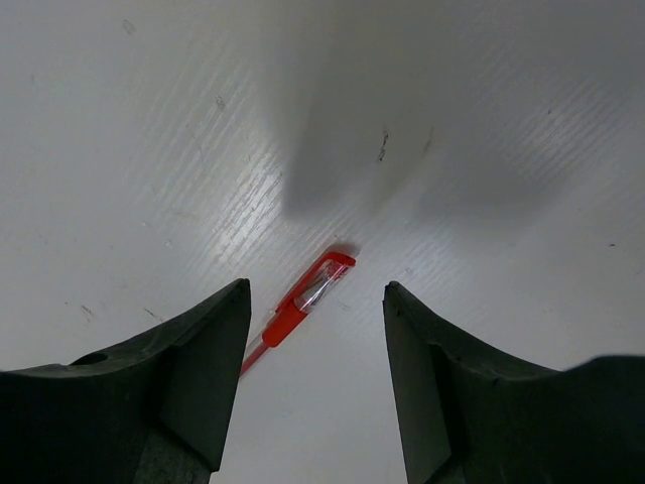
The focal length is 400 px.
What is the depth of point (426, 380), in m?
0.08
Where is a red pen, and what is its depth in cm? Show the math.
Pixel: (333, 264)
Edge pixels: (281, 302), (301, 321)
Size in the image = √((301 − 281)² + (321 − 302)²) = 28 px
Physical size ≈ 1.3 cm
Distance from the camera = focal length × physical size / size in the image = 400 × 1.3 / 28 = 18.6 cm
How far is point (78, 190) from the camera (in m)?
0.17
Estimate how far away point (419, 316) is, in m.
0.11
